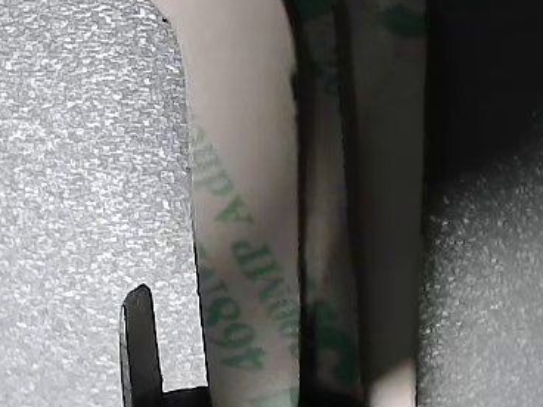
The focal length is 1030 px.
(1) Could you estimate how far the textured mat at (8, 173) is from the camera? Roughly is fine. Reply in plain English.
Solution: In camera coordinates, the textured mat at (8, 173) has a depth of 141 mm.
(2) Depth reading at pixel (528, 201)? Roughly is fine. Reply in plain English.
Solution: The distance between the camera and pixel (528, 201) comes out to 138 mm.
(3) the depth at pixel (2, 19)? Roughly is fine. Reply in plain English.
Solution: The camera is separated from pixel (2, 19) by 129 mm.
(4) pixel (164, 242) or pixel (467, 3) nearer to camera
Reply in plain English.
Solution: Between pixel (164, 242) and pixel (467, 3), the one that comes first in depth is pixel (467, 3).
(5) How far off is pixel (465, 27) from whoever took this picture? Roughly is fine. Reply in plain English.
Solution: The image puts pixel (465, 27) at a depth of 126 mm.
(6) What's the distance from my viewpoint to pixel (109, 46)? Roughly is fine. Reply in plain English.
Solution: The camera is separated from pixel (109, 46) by 130 mm.
